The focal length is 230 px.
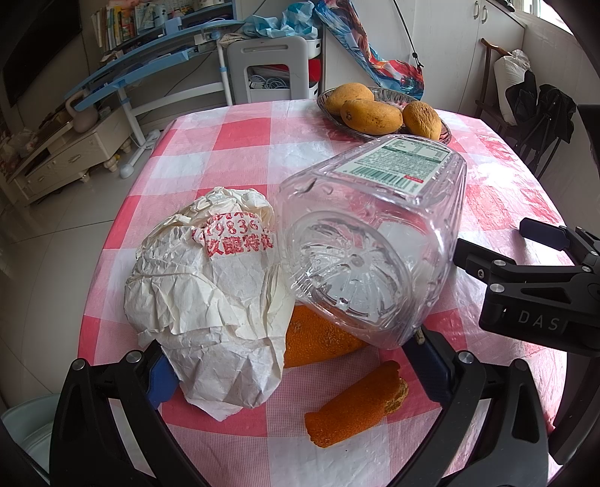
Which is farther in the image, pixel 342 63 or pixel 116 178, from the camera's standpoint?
pixel 116 178

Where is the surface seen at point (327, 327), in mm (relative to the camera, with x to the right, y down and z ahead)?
(13, 36, 96)

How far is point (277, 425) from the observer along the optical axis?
8.4cm

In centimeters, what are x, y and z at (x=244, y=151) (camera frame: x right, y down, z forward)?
(-4.9, -8.5, 19.8)

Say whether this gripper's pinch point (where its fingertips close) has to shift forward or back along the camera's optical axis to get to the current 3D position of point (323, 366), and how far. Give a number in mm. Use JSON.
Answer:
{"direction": "back", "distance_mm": 31}

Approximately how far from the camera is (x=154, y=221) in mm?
154

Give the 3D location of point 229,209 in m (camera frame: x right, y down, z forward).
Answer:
(-0.033, -0.016, 0.107)

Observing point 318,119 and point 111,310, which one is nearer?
point 111,310

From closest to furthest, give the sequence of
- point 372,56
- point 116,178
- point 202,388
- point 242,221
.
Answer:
point 202,388 → point 242,221 → point 372,56 → point 116,178

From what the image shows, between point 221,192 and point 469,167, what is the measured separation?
23.8 centimetres

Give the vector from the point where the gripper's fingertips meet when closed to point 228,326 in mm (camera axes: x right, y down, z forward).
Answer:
(-25, -5, -54)

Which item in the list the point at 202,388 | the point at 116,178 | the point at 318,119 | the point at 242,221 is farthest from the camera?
the point at 116,178

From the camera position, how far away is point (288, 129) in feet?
0.72

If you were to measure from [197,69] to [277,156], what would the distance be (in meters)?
1.19

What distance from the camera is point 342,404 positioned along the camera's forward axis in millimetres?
81

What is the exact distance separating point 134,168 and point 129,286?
4.182 feet

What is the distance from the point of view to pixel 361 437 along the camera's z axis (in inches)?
3.04

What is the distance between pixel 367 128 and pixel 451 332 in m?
0.18

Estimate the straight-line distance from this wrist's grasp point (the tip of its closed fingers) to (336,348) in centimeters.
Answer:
4.3

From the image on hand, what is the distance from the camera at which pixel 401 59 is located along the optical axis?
2.371 feet

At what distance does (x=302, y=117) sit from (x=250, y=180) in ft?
0.38

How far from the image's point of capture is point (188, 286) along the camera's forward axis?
7.9cm

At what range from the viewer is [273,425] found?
8.4cm

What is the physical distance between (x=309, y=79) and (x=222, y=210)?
99.1 cm

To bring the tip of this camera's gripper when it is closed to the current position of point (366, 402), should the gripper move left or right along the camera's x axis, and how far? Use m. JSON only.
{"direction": "right", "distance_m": 0.030}

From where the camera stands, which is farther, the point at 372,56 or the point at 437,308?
the point at 372,56

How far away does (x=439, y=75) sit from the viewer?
2.510ft
